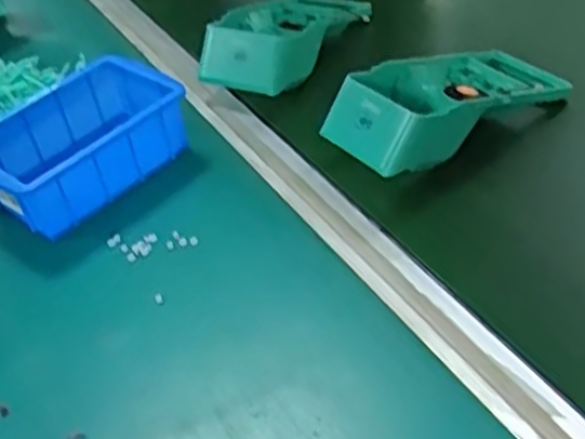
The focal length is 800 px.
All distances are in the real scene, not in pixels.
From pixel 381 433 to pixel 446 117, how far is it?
22.9 cm

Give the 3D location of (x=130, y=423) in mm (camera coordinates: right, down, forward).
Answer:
(-84, 106, 417)

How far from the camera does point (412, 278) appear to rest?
0.48m

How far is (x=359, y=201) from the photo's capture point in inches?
22.07

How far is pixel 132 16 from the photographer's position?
735 millimetres

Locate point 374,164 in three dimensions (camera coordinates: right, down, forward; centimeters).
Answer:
(5.5, -3.7, 53.5)

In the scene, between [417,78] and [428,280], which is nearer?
[428,280]

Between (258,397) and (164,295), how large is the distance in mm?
108

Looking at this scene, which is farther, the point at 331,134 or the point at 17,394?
the point at 331,134

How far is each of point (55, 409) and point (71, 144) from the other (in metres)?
0.25

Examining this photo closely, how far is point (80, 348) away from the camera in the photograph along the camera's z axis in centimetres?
46.3

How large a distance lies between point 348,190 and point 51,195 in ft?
0.66

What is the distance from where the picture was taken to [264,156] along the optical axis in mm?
577

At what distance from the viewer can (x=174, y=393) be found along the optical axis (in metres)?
0.43

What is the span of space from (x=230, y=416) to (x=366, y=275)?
0.13m

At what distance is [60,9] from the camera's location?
2.681ft

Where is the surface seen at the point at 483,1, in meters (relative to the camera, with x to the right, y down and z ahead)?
(0.251, -0.286, 1.049)

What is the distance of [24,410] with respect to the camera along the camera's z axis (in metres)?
0.43

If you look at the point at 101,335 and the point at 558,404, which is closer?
the point at 558,404

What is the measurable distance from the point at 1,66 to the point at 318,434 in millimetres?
477

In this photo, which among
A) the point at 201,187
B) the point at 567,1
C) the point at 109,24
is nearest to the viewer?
the point at 201,187

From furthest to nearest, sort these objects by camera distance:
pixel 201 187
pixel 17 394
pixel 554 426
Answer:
pixel 201 187, pixel 17 394, pixel 554 426

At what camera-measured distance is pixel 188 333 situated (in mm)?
463
